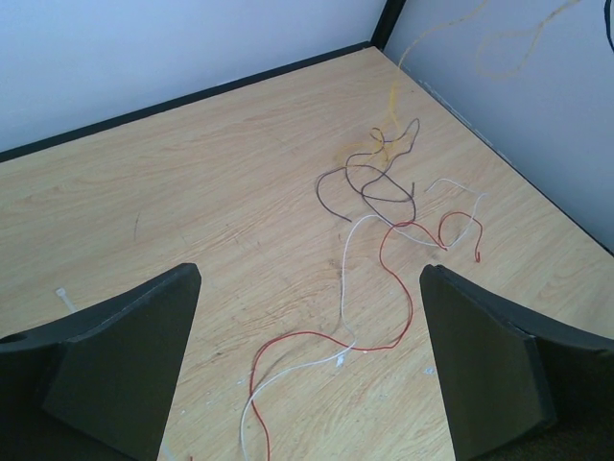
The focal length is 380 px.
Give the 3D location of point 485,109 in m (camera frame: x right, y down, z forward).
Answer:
(0.375, -0.257, 0.782)

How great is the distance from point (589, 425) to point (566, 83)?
0.779 meters

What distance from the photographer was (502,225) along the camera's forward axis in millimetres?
635

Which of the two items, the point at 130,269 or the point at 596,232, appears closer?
the point at 130,269

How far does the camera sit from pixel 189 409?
385 mm

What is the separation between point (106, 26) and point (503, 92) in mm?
700

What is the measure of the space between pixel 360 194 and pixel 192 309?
1.574 feet

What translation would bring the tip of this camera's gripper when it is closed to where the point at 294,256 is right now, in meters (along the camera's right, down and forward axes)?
(-0.012, 0.017, 0.360)

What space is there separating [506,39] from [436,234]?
41.3cm

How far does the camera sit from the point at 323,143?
0.636 m

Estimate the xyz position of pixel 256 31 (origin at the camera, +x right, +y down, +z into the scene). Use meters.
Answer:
(-0.087, -0.345, 0.643)

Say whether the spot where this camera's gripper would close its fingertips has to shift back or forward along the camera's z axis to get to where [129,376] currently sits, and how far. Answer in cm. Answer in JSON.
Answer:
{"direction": "back", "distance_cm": 5.7}

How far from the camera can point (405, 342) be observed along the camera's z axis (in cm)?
48.3

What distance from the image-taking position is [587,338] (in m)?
0.075

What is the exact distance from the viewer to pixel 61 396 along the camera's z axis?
68mm

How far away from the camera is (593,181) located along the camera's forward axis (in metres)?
0.693

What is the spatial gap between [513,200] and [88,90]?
28.11 inches

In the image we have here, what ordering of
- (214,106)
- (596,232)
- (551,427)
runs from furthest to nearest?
(596,232)
(214,106)
(551,427)

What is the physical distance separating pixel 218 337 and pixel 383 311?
215 millimetres

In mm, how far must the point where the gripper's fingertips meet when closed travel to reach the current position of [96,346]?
81

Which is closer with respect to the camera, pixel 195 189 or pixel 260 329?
pixel 260 329

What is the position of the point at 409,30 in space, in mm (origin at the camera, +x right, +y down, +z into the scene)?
(227, -448, 831)

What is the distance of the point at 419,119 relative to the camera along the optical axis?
2.408 feet

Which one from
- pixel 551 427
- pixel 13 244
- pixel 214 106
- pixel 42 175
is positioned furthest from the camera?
pixel 214 106

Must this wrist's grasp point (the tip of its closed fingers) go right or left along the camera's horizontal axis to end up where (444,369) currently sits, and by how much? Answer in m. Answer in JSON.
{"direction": "right", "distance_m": 0.051}

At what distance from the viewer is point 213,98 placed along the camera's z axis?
0.629 metres

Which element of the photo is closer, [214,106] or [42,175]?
[42,175]
